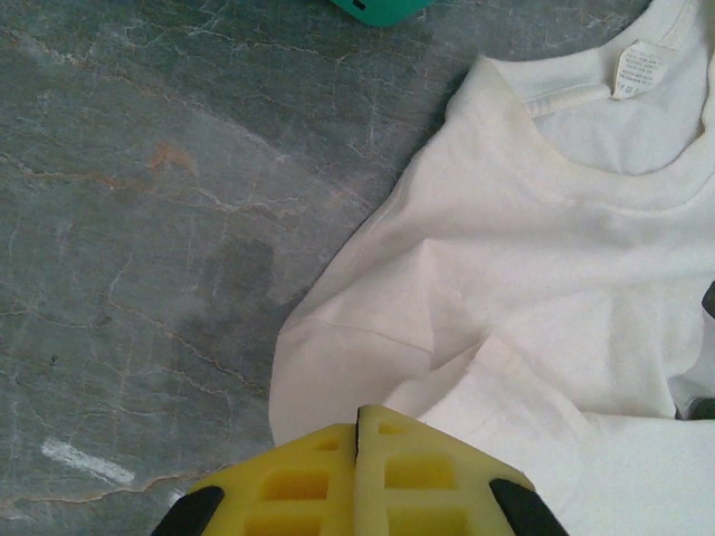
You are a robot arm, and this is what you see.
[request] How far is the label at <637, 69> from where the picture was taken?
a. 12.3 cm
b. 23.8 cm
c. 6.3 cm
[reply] b
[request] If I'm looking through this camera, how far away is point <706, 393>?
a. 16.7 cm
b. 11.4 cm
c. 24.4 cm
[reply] c
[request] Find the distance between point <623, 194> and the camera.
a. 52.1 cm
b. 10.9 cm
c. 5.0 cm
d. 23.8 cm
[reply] d
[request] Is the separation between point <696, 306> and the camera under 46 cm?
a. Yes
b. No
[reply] a
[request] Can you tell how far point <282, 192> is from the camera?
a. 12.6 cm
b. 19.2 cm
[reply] b
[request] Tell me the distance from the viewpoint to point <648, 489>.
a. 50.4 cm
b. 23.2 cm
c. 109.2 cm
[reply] b
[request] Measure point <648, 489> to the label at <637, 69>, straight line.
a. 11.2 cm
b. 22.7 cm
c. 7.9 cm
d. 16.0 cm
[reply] b
